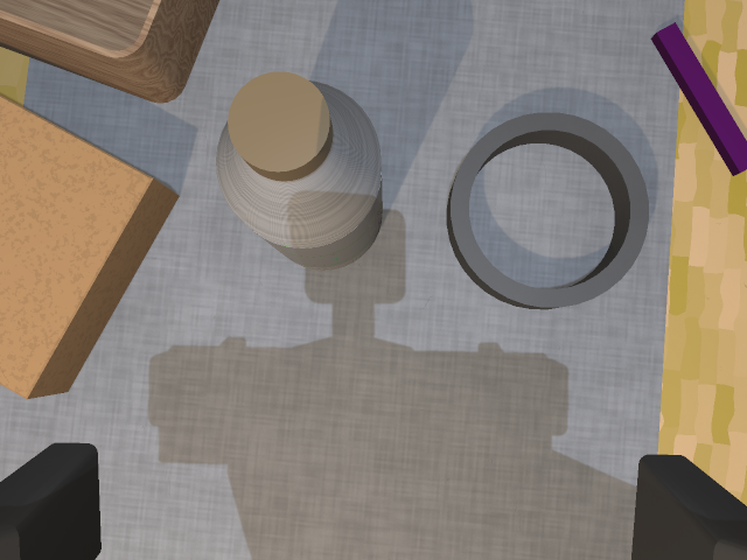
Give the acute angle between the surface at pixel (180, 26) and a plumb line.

0 deg.

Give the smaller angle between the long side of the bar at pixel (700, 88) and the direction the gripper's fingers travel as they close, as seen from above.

60 deg.

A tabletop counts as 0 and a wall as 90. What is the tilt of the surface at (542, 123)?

0 deg.

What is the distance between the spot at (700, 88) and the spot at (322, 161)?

23.4 centimeters.

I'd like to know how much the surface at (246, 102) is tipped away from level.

0 deg.

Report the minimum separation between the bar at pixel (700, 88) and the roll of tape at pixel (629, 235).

4.9 centimeters.

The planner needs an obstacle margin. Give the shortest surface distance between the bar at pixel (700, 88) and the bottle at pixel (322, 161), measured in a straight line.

16.0 centimeters.

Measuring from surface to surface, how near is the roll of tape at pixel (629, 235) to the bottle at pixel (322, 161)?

3.2 centimeters.

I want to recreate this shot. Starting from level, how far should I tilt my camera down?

86 deg.

